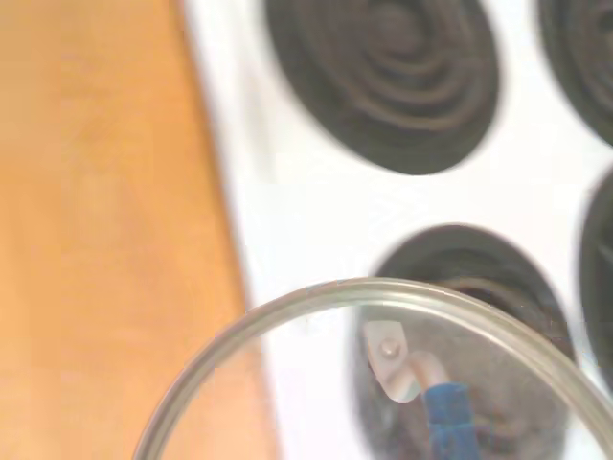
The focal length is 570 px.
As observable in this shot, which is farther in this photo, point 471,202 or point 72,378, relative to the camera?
point 471,202

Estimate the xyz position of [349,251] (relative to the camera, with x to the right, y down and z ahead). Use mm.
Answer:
(20, 11, 335)

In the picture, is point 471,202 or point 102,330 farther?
point 471,202

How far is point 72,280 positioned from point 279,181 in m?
0.118

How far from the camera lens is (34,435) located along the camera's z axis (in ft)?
0.816

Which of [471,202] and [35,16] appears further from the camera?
[471,202]

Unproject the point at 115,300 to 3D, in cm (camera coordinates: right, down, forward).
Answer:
(-9.4, 3.2, 27.1)

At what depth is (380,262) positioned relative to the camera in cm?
34.4

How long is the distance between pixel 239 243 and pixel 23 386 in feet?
0.388

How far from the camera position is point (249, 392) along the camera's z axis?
0.969 ft

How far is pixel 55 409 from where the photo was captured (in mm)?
254

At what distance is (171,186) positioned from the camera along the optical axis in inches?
11.46

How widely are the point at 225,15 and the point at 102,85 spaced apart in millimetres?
80

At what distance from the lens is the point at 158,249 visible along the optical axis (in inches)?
11.17

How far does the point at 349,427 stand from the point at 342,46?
224mm

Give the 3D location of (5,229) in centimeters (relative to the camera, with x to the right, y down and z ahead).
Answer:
(-13.6, -0.2, 25.5)

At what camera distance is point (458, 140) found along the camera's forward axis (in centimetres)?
38.7

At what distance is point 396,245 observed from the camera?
351 mm

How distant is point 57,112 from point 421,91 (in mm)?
221

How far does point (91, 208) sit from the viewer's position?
27.2 centimetres

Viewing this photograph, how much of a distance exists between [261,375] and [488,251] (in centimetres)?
17.9
